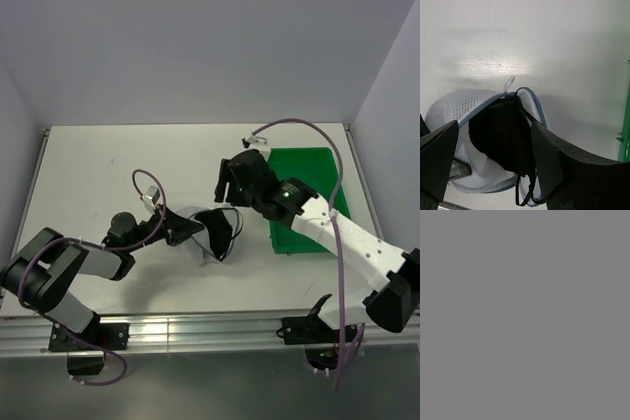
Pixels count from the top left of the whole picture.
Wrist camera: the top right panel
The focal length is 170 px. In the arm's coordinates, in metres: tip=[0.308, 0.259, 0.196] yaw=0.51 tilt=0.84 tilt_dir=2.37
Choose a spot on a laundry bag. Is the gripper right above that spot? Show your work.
Laundry bag: at (466, 109)
Where the gripper would land: (514, 114)
Offset right in the picture ≈ -0.055 m
Offset up in the picture ≈ 0.006 m
Picture right, in the arm's axes = (cos(yaw), sin(yaw)) = (cos(0.51), sin(0.51)) = (0.873, 0.488)
Picture up, in the arm's axes = (-sin(yaw), cos(yaw)) = (-0.488, 0.873)
Move = offset right · picture right + offset up · picture up = -0.055 · (0.873, 0.488) + 0.006 · (-0.488, 0.873) = (-0.051, -0.022) m
Target = tip + move = (0.308, 0.259) + (-0.051, -0.022) = (0.257, 0.237) m
Length of the move = √((-0.051)² + (-0.022)²) = 0.056 m
Lined up (within 0.02 m)? 0.056 ≥ 0.02, so no
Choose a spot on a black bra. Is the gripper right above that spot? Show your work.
Black bra: at (503, 140)
Where the gripper would land: (514, 114)
Offset right in the picture ≈ -0.015 m
Offset up in the picture ≈ -0.035 m
Picture right, in the arm's axes = (cos(yaw), sin(yaw)) = (cos(0.51), sin(0.51)) = (0.873, 0.488)
Picture up, in the arm's axes = (-sin(yaw), cos(yaw)) = (-0.488, 0.873)
Move = offset right · picture right + offset up · picture up = -0.015 · (0.873, 0.488) + (-0.035) · (-0.488, 0.873) = (0.004, -0.038) m
Target = tip + move = (0.308, 0.259) + (0.004, -0.038) = (0.312, 0.221) m
Length of the move = √(0.004² + (-0.038)²) = 0.038 m
Lined up (within 0.02 m)? 0.038 ≥ 0.02, so no
